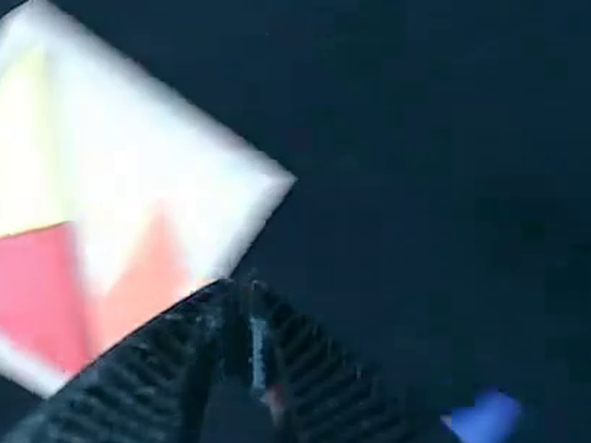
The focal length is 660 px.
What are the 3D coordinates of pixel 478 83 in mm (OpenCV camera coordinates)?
(75, -57, 272)

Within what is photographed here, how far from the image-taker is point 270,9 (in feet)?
0.860

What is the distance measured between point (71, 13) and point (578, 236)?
226 mm

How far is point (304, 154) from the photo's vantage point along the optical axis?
26.9 cm

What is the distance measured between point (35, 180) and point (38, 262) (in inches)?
1.28

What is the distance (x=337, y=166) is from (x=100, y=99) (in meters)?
0.099

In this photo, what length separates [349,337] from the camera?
0.914ft

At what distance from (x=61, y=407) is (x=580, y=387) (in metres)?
0.254

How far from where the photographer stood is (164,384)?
100 mm

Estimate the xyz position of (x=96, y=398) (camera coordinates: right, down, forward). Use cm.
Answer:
(-2.9, 2.6, 9.6)

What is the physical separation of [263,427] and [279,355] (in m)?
0.180

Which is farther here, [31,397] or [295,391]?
[31,397]

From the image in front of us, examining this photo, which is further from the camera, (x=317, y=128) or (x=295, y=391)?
(x=317, y=128)

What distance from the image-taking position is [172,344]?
11.0 centimetres

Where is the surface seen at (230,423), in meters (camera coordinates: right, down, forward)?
(-0.027, 0.084, 0.277)

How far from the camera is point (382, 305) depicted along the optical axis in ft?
0.913

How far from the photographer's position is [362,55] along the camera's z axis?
26.7 cm

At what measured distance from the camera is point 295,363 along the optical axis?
10.8 centimetres

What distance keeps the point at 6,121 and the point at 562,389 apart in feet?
0.841

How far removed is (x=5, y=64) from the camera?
0.255 meters
